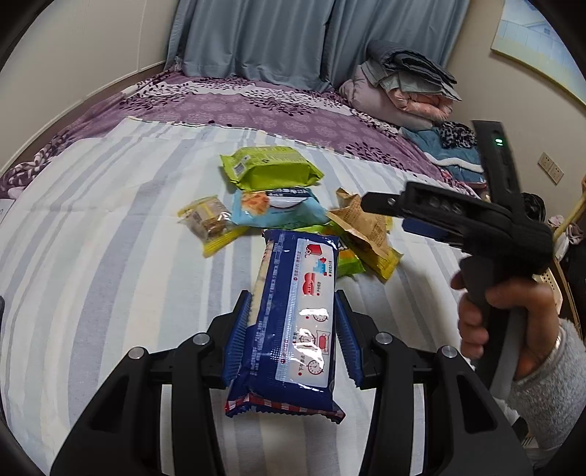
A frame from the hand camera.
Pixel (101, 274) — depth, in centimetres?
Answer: Estimated at 16.0 centimetres.
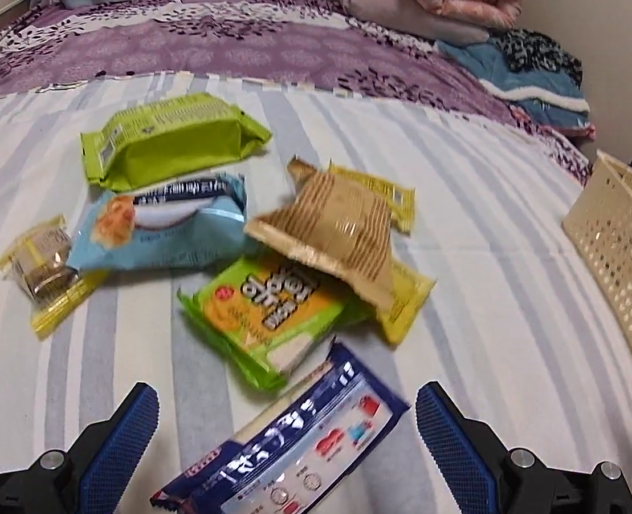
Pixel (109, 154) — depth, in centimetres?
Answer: Estimated at 21.6 centimetres.
